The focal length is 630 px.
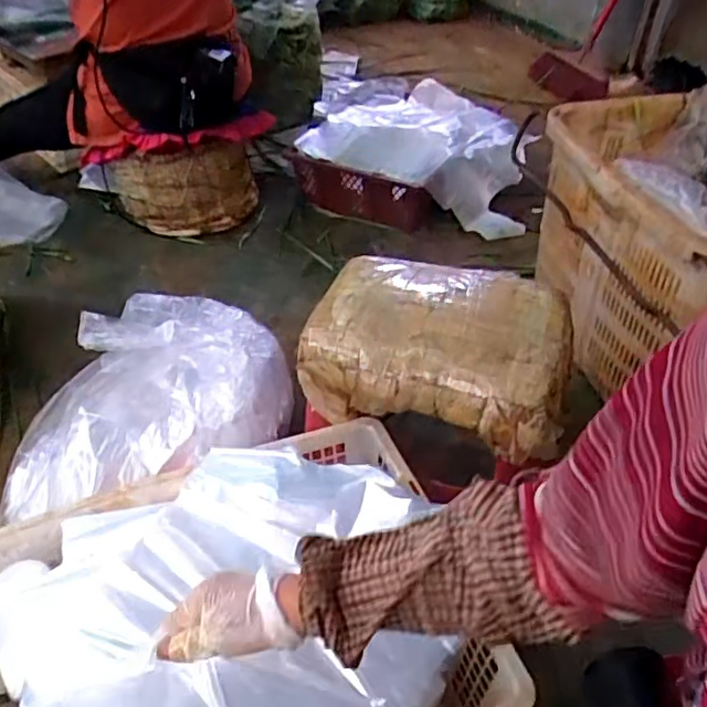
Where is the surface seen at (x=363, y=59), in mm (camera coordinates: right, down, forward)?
(34, -962, 2058)

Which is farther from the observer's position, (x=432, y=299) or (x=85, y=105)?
(x=85, y=105)

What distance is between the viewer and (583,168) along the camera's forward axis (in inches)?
34.31

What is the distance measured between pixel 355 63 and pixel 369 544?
192.7 cm

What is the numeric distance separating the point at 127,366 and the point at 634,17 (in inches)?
84.86

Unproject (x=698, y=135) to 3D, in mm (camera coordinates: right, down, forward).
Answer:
(557, -352, 1016)

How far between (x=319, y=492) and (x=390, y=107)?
47.51 inches

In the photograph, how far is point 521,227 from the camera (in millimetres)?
1444

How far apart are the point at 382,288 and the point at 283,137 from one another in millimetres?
1116

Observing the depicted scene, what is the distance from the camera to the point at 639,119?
101.5 cm

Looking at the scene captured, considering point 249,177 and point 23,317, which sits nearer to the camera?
point 23,317

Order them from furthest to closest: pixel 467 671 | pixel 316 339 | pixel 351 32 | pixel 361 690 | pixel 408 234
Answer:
pixel 351 32 > pixel 408 234 > pixel 316 339 > pixel 467 671 > pixel 361 690

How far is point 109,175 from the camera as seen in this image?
1.523m

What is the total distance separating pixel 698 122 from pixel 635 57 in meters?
1.421

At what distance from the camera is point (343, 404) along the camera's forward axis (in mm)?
776

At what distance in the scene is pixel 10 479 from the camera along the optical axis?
77.1cm

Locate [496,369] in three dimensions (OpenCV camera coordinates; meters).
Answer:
(0.157, 0.018, 0.692)

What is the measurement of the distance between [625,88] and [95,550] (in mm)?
2214

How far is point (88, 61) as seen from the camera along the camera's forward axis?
3.959 ft

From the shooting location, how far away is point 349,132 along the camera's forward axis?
1.495 m

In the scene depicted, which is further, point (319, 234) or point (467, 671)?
point (319, 234)

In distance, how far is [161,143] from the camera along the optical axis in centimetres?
125.3

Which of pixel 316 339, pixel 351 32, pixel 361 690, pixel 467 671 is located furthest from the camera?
pixel 351 32
